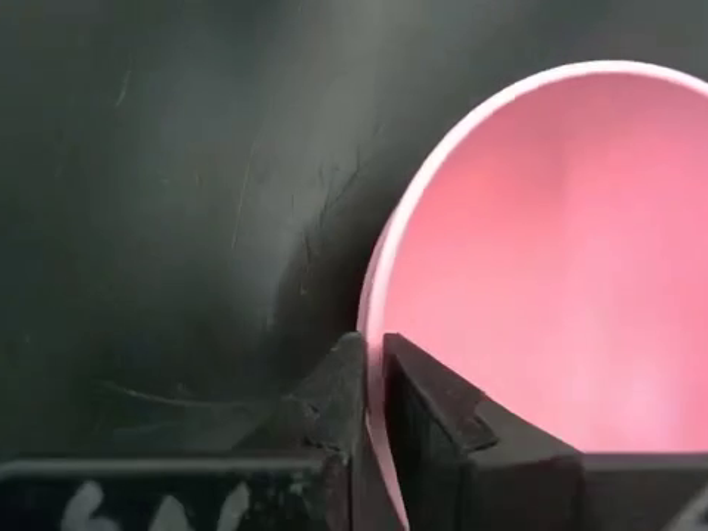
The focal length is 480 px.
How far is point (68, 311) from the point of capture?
15.5cm

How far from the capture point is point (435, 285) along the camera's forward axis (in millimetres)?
149

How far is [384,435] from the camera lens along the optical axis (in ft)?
0.316

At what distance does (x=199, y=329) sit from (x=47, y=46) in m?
0.109

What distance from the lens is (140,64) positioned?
6.47 inches

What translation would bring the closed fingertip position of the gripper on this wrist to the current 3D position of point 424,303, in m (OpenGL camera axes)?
(0.017, 0.009, -0.038)

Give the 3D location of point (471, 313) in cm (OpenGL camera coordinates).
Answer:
(3.8, -1.6, -16.0)

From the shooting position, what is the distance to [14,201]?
0.152 m

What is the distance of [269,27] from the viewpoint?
177mm

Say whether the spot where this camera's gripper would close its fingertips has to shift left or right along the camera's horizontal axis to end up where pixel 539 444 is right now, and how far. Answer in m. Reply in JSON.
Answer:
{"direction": "right", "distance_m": 0.018}

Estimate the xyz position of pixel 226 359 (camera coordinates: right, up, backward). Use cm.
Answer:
(-4.6, -3.4, -16.9)

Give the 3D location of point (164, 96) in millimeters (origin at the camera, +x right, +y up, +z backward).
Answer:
(-67, 60, -166)

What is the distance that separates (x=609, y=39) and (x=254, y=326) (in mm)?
202

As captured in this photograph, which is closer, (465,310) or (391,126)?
(465,310)

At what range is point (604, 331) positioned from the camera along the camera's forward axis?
0.170 m

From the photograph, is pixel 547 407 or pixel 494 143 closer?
pixel 494 143

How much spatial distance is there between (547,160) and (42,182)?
162mm

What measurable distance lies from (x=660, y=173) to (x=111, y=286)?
17.8cm

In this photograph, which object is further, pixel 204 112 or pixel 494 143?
pixel 204 112

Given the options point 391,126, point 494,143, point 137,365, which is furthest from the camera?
point 391,126

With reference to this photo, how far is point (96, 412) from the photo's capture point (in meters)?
0.156

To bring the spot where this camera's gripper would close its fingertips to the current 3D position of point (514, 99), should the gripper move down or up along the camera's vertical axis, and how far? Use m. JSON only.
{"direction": "up", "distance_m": 0.060}

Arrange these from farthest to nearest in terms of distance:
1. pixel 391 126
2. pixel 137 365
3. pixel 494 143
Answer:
pixel 391 126, pixel 137 365, pixel 494 143

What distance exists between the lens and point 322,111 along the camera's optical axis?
18.2 centimetres

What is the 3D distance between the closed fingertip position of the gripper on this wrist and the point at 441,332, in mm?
50

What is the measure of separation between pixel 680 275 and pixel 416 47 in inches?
4.98

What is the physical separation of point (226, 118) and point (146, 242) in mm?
53
